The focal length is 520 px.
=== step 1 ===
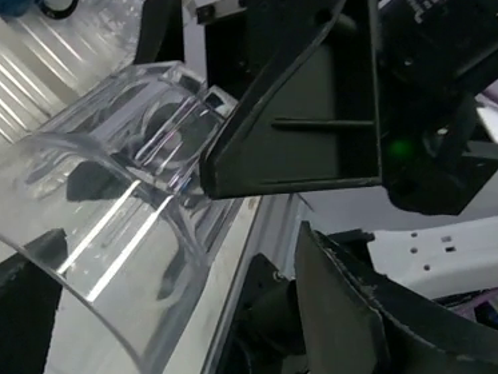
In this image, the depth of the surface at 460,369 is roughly 2.6 in.
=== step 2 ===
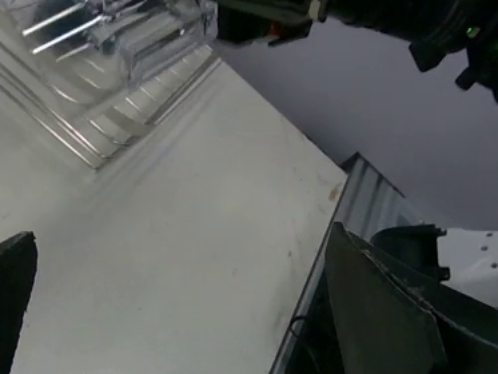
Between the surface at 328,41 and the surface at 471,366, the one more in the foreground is the surface at 471,366.
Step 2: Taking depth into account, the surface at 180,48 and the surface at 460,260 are 12.9 in apart.
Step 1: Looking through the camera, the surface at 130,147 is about 5.6 in away.
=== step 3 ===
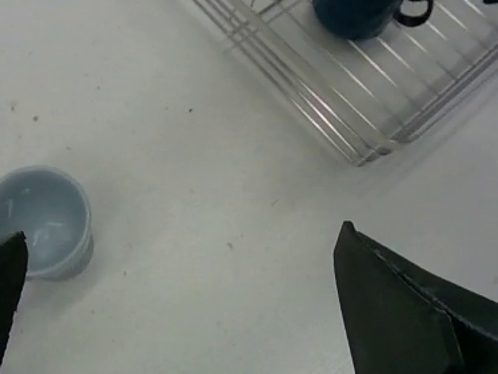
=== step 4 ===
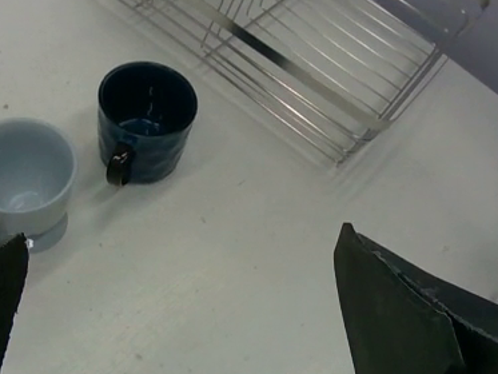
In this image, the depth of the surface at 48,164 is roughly 16.5 in.
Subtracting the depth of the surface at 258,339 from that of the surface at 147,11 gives 7.1 in.
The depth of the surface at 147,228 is 19.0 in.
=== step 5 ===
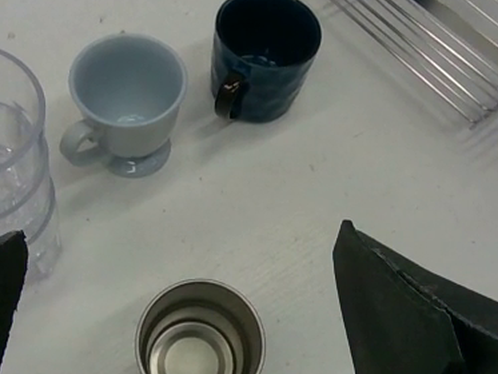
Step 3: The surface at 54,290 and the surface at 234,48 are 12.2 in apart.
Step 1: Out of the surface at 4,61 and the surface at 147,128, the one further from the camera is the surface at 4,61.
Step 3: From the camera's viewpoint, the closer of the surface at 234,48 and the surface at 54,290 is the surface at 54,290.
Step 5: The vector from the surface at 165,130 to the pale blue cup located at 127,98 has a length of 2.4 in.
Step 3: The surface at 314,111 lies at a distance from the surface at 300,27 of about 4.1 in.
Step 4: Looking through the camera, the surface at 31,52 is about 21.8 in away.
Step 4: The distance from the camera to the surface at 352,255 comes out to 5.2 in.
